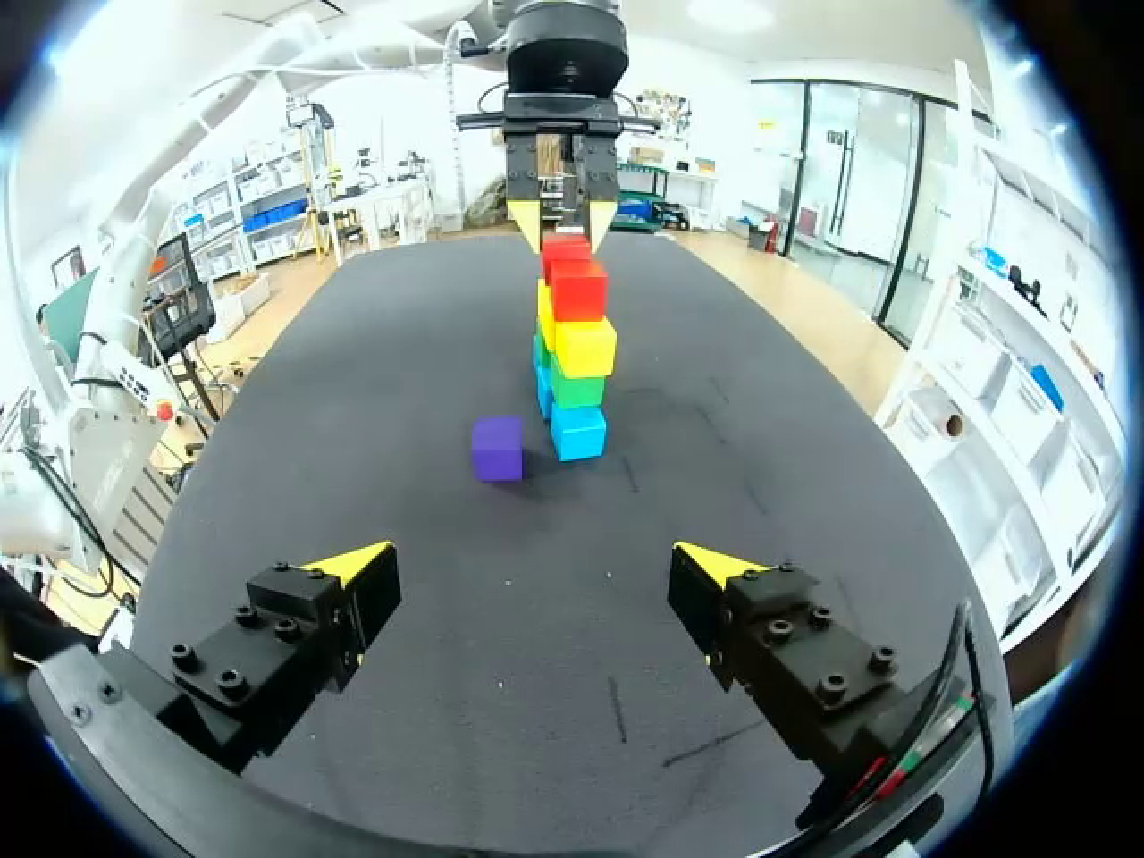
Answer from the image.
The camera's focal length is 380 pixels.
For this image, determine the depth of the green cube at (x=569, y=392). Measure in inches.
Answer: 9 inches.
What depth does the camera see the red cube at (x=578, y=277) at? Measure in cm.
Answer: 20 centimetres.
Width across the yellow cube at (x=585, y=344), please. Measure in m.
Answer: 0.04 metres.
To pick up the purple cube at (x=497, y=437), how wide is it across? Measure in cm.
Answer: 3 centimetres.
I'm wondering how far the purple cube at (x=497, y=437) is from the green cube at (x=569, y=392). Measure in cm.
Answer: 5 centimetres.
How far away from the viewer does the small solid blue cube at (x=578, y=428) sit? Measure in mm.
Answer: 241 millimetres.
